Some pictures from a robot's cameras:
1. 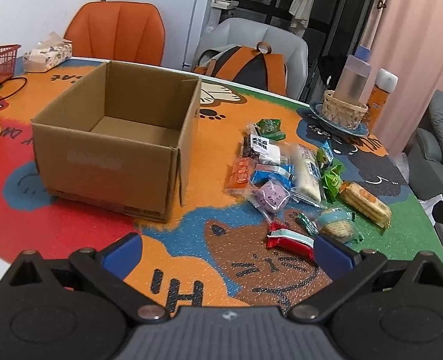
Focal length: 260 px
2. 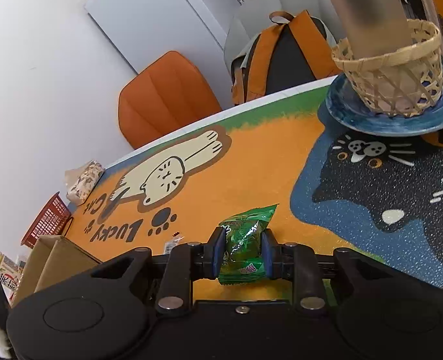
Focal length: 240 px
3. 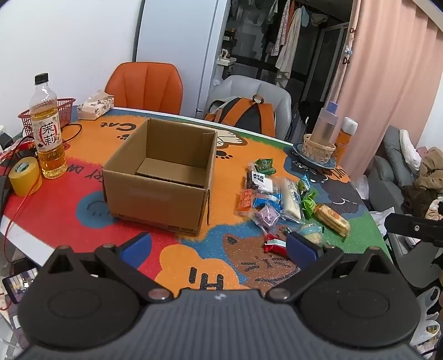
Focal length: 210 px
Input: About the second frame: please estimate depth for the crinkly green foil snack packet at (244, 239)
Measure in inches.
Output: about 5.1 inches
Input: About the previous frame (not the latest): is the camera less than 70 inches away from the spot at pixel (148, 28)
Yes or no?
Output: yes
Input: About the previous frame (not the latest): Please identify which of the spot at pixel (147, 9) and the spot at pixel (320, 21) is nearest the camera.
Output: the spot at pixel (320, 21)
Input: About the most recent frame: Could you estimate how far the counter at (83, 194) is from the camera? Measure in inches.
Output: about 13.2 inches
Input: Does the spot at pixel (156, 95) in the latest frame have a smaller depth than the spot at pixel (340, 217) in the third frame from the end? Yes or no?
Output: no
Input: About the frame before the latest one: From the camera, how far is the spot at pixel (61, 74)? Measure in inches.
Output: about 33.1 inches
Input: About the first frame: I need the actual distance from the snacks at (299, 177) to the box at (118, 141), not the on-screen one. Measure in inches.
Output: about 9.8 inches
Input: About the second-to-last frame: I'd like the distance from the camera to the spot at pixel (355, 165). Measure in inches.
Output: about 7.5 inches
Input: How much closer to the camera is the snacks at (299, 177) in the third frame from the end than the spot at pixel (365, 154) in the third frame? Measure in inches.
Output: 55.0 inches
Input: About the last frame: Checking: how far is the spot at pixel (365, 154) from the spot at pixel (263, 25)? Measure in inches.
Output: about 105.4 inches
